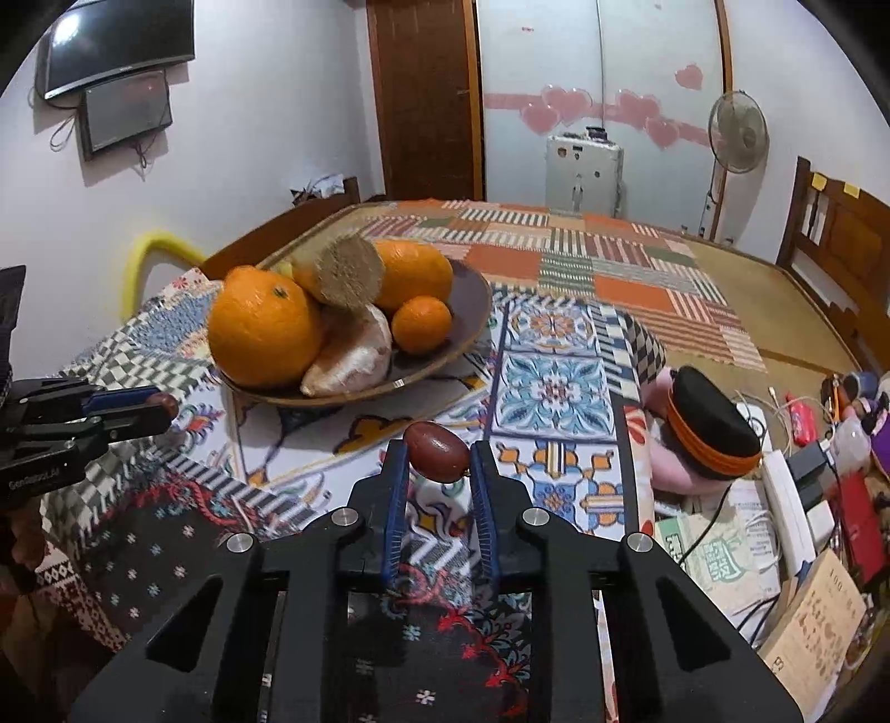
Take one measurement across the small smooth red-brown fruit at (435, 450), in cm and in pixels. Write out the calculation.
Physical span ≈ 1.9 cm
Endpoints: (420, 474), (449, 431)
Apparent span = √((449 - 420)² + (474 - 431)²) = 52 px
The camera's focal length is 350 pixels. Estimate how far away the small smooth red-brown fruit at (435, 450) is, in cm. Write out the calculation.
Distance = focal length × physical span / apparent span = 350 × 1.9 / 52 = 12.8 cm
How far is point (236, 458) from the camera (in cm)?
16.0
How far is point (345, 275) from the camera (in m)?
0.150
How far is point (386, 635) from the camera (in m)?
0.096
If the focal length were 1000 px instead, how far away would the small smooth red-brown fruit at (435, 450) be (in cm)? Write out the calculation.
Distance = focal length × physical span / apparent span = 1000 × 1.9 / 52 = 36.5 cm
